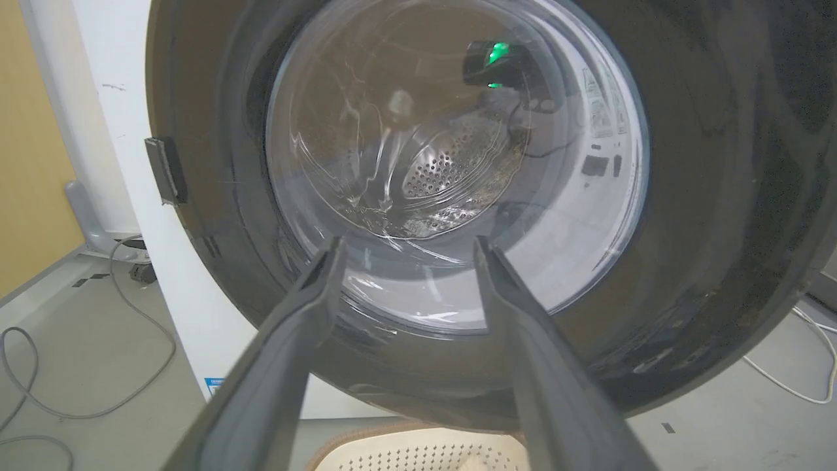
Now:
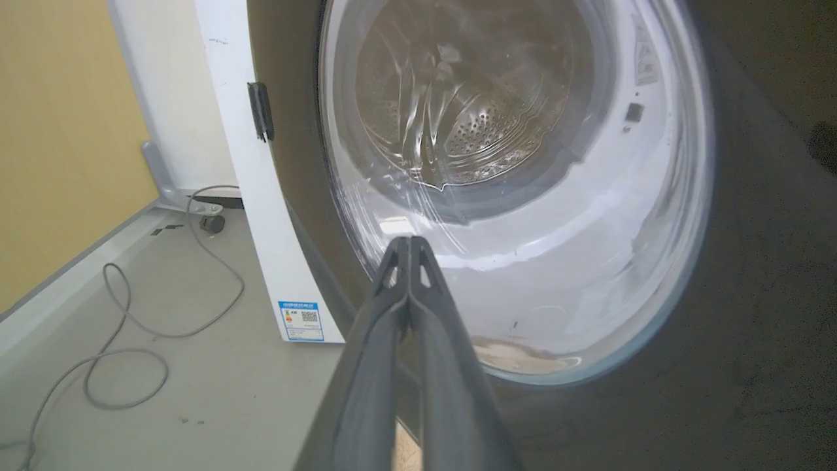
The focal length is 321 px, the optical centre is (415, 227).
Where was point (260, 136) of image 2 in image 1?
[166, 201]
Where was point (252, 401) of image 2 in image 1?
out of view
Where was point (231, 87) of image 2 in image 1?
[130, 140]
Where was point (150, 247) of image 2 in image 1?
[68, 303]
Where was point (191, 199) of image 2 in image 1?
[119, 244]
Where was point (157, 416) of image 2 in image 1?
out of view
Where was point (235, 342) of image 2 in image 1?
[156, 423]
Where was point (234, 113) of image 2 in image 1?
[136, 169]
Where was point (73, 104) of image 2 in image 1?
out of view
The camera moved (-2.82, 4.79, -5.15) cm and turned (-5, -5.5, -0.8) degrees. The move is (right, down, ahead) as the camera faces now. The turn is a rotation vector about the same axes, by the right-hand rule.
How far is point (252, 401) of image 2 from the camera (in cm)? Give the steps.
In image 1: out of view, so can't triangulate
Depth by eye ≈ 55.6 cm
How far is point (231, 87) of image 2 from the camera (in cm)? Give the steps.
In image 1: (130, 140)
Lens distortion: too large to triangulate
Depth by eye ≈ 36.2 cm
